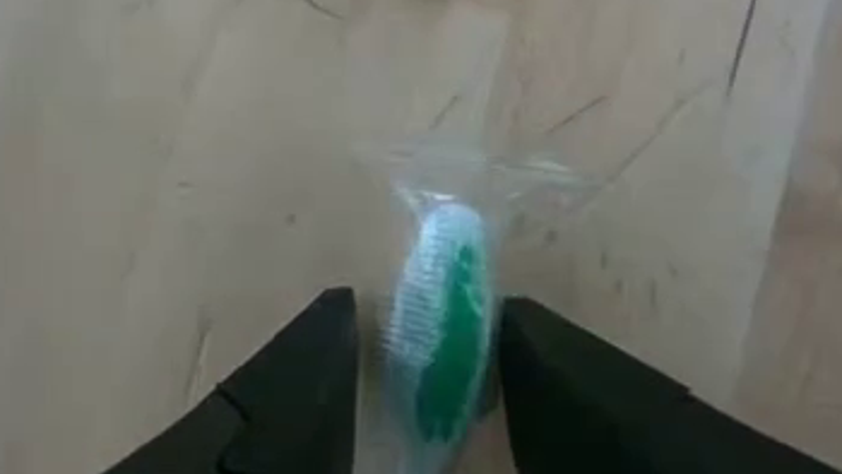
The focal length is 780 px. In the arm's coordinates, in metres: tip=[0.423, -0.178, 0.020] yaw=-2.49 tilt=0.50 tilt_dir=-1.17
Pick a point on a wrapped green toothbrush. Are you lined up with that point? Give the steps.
Wrapped green toothbrush: at (436, 328)
Going straight down, the gripper lands at: (430, 325)
Gap right in the image ≈ 0.000 m
Gap up in the image ≈ 0.000 m
Image right, in the arm's axes = (cos(yaw), sin(yaw)) = (cos(-2.49), sin(-2.49)) = (-0.795, -0.606)
Image up, in the arm's axes = (-sin(yaw), cos(yaw)) = (0.606, -0.795)
Move = gap right × image right + gap up × image up = 0.000 × (-0.795, -0.606) + 0.000 × (0.606, -0.795) = (0.000, 0.000) m
Target = tip + move = (0.423, -0.178) + (0.000, 0.000) = (0.423, -0.178) m
Length of the move = √(0.000² + 0.000²) = 0.000 m
Lined up (within 0.02 m)? 0.000 < 0.02, so yes
